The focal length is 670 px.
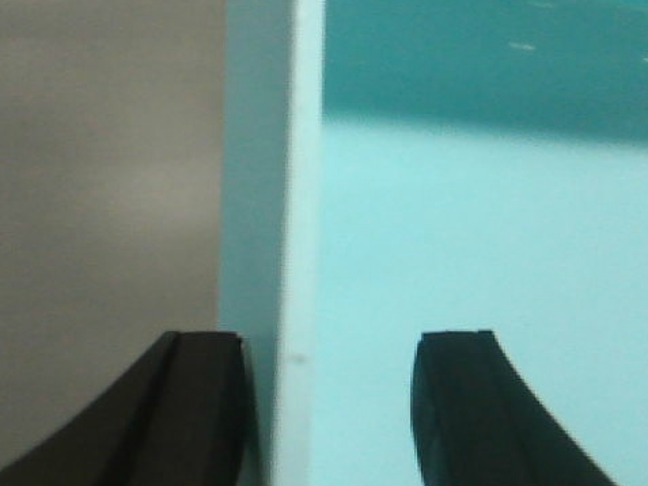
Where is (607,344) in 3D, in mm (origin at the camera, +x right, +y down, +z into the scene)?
(91, 32, 220)

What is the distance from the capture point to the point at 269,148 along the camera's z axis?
0.112m

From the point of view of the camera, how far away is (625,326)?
0.725 feet

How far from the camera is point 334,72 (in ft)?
0.760

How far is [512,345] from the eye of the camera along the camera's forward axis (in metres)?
0.217

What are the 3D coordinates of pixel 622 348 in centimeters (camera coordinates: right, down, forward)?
(9.6, 3.3, 22.1)

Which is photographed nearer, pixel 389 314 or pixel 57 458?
pixel 57 458

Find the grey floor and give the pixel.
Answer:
(65, 158)

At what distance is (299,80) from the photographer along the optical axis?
0.329 ft

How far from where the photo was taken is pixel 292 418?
3.61 inches

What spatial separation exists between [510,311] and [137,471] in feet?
0.497

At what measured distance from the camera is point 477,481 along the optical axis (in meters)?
0.077

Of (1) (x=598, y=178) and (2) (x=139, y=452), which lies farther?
(1) (x=598, y=178)

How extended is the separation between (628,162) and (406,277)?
8.7cm

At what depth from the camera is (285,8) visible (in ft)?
0.352

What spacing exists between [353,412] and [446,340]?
112 millimetres

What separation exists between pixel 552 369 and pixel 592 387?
0.016 meters

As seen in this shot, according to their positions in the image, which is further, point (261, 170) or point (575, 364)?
point (575, 364)

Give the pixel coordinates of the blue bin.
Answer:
(514, 226)
